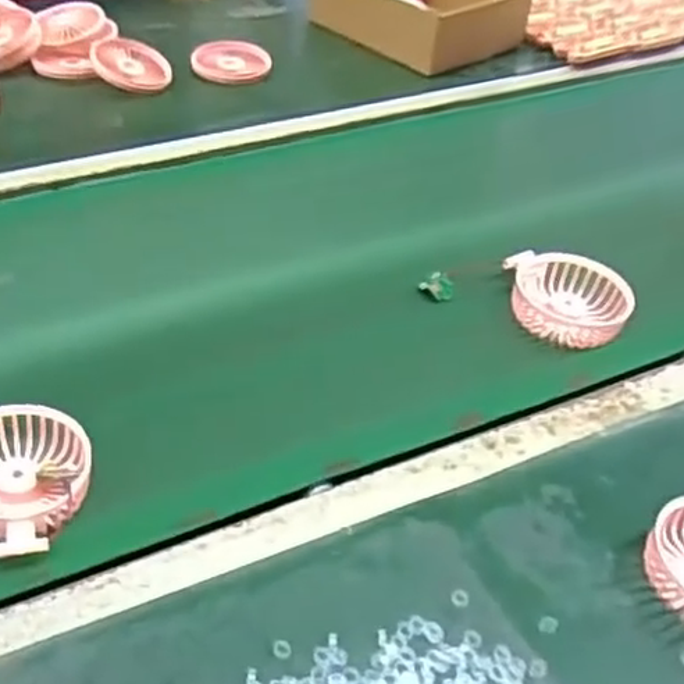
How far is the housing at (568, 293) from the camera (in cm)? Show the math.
Opposite edges: (510, 299), (636, 299)
True size ≈ 10.1 cm
Size in pixels = 636 - 510 = 126 px
Focal length ≈ 900 px
Depth = focal length · true size / size in pixels = 900 · 10.1 / 126 = 72.1 cm
